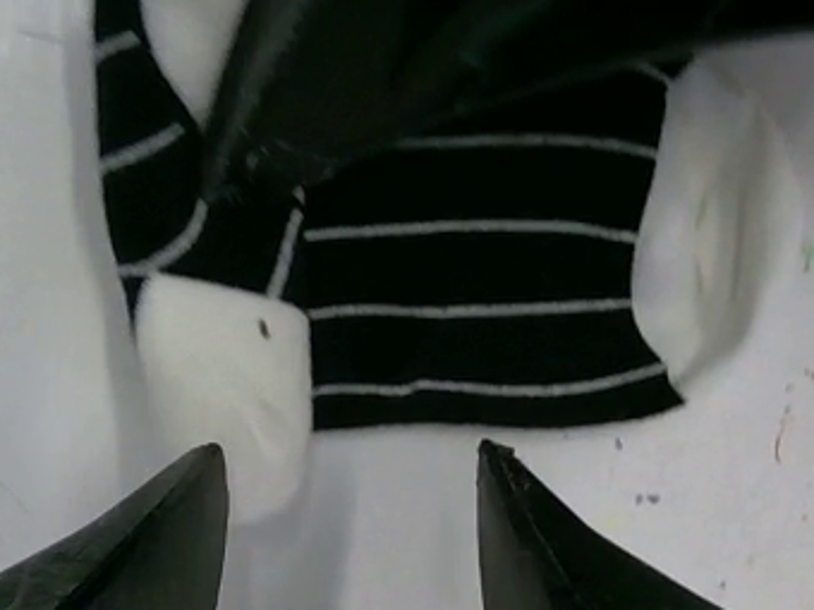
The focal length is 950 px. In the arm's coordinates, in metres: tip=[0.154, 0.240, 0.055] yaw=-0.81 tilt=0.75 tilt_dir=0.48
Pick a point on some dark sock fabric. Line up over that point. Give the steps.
Dark sock fabric: at (460, 271)
Spot straight below the gripper: (321, 435)
Gap right in the picture ≈ 0.032 m
Gap up in the picture ≈ 0.028 m
Picture right, in the arm's axes = (cos(yaw), sin(yaw)) = (cos(-0.81), sin(-0.81)) = (0.689, -0.724)
Picture up, in the arm's axes = (-sin(yaw), cos(yaw)) = (0.724, 0.689)
Move = gap right × picture right + gap up × picture up = 0.032 × (0.689, -0.724) + 0.028 × (0.724, 0.689) = (0.042, -0.004) m
Goal = tip + move = (0.154, 0.240) + (0.042, -0.004) = (0.196, 0.236) m
Length of the move = √(0.042² + (-0.004)²) = 0.042 m
Lined up to begin with (within 0.02 m)? 0.042 ≥ 0.02, so no
